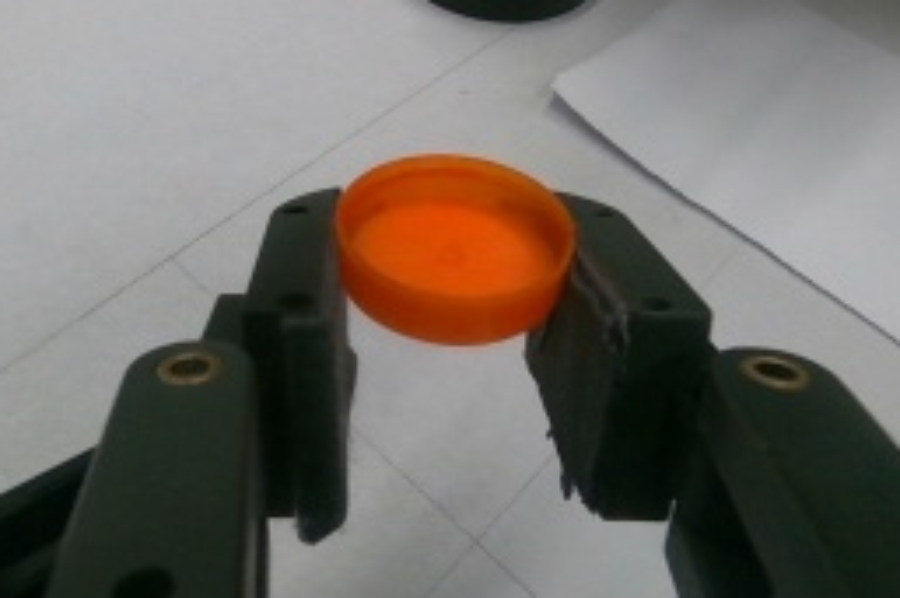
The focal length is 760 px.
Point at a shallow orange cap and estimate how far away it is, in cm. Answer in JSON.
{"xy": [453, 229], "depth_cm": 10.6}
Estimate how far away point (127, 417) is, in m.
0.070
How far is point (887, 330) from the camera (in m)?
0.175
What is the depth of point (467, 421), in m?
0.154
